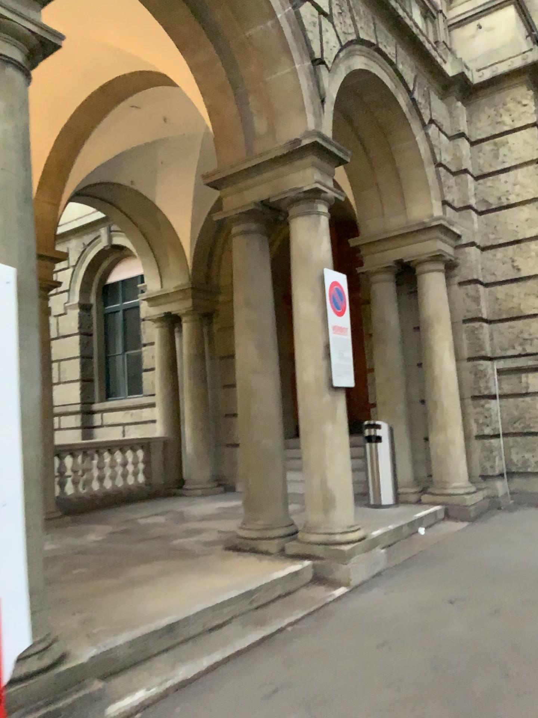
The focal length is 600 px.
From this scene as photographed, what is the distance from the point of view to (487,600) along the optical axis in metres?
4.12

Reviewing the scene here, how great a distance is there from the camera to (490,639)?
3500 millimetres

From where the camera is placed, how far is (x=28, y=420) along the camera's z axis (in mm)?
2723

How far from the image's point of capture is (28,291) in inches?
110

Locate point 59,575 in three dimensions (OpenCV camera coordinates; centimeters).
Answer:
(-153, 164, 436)

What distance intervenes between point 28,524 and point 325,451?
9.02 feet

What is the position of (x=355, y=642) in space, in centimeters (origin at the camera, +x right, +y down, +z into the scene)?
(52, 173, 354)

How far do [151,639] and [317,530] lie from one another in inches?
74.4

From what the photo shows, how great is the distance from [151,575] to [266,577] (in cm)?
85

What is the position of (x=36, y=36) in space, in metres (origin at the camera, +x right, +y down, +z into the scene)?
(-1.14, -1.55, 2.94)

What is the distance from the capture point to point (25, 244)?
2.80 meters

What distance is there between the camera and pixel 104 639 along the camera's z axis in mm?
3143

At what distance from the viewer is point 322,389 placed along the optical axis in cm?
496

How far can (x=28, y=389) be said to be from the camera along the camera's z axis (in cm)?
274

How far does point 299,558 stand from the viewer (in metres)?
4.84

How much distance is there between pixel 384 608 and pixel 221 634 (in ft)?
3.76
